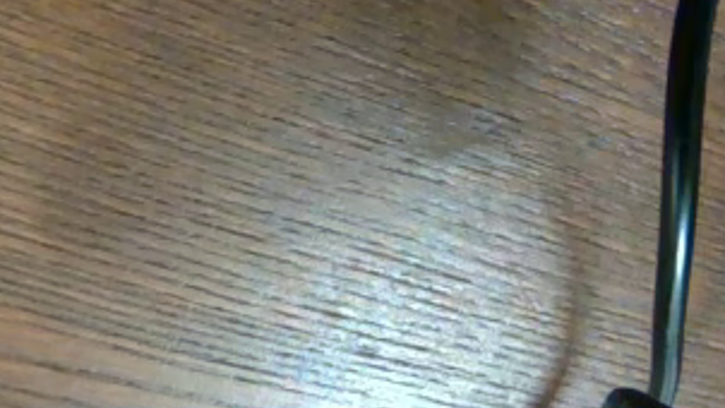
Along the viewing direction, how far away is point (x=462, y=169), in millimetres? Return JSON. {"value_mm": 118}
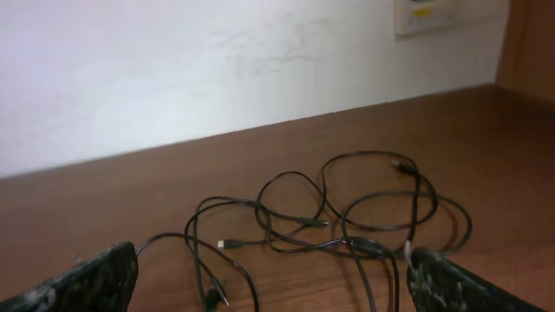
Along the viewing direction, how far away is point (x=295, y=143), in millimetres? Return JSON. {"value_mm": 532}
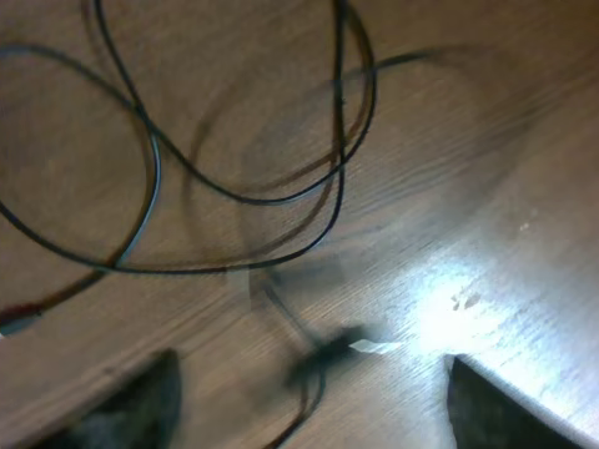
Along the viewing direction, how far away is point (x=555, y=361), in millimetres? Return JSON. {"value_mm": 324}
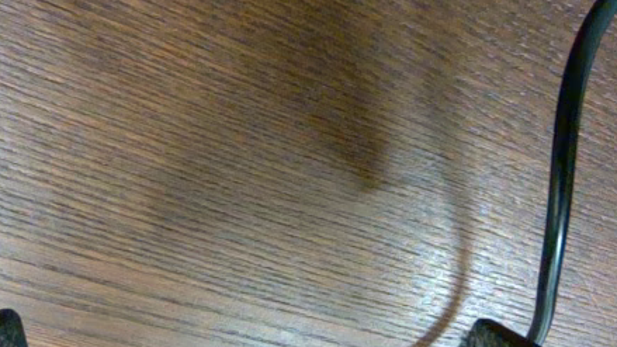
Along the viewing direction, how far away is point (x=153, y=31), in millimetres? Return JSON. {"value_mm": 92}
